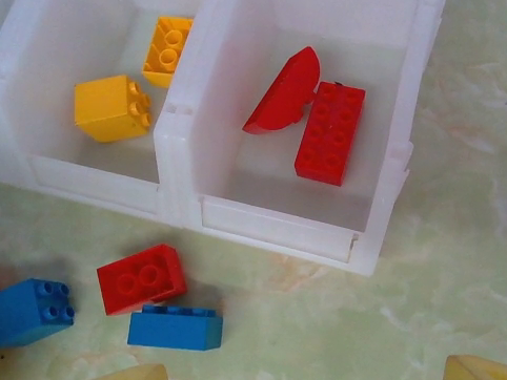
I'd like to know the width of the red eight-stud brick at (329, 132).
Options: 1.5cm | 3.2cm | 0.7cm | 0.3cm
3.2cm
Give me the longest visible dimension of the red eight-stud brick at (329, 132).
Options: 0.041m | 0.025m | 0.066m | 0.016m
0.066m
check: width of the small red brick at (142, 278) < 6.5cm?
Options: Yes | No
Yes
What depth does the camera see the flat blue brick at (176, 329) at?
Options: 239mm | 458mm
239mm
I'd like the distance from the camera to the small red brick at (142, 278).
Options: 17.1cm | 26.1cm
26.1cm
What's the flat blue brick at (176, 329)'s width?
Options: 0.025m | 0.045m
0.025m
